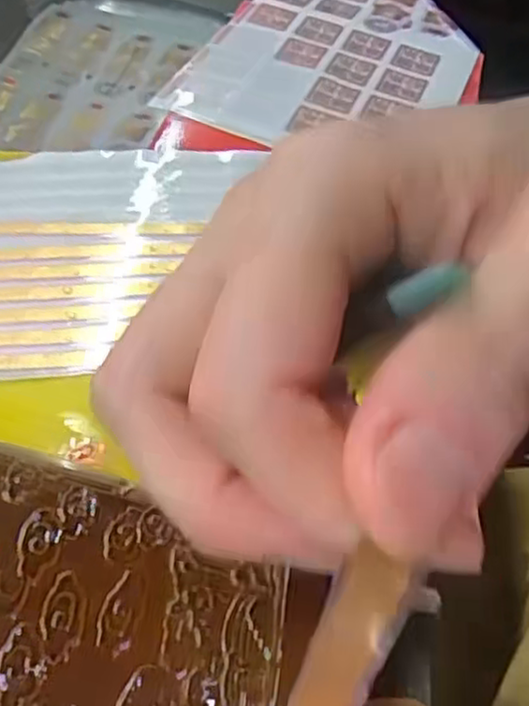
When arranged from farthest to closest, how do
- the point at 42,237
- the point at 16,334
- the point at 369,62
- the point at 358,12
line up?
the point at 358,12, the point at 369,62, the point at 42,237, the point at 16,334

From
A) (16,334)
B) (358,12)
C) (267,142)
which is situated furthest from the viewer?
(358,12)

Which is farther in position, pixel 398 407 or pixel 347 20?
pixel 347 20

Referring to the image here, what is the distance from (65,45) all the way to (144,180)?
1.195ft

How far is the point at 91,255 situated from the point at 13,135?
28.5cm

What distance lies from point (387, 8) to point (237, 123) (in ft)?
0.797

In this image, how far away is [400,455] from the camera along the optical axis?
0.092 metres

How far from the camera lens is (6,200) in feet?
1.368

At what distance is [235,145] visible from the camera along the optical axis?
1.535 ft

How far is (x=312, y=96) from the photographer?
20.39 inches

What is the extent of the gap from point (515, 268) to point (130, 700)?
0.457 ft

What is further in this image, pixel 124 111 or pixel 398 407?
pixel 124 111

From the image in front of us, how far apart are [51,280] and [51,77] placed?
375 millimetres

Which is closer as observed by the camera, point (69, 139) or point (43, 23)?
point (69, 139)

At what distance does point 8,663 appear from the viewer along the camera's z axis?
6.72 inches

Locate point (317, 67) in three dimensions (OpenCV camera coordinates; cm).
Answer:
(4.4, -23.3, 53.8)

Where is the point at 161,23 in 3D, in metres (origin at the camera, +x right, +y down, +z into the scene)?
(-0.110, -0.352, 0.699)

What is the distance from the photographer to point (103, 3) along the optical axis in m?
0.714

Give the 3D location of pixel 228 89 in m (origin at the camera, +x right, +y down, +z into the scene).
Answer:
(-0.027, -0.201, 0.504)

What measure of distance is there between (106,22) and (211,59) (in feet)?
0.772

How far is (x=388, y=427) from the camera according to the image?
3.69 inches

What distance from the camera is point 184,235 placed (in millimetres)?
410

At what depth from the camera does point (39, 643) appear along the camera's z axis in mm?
173
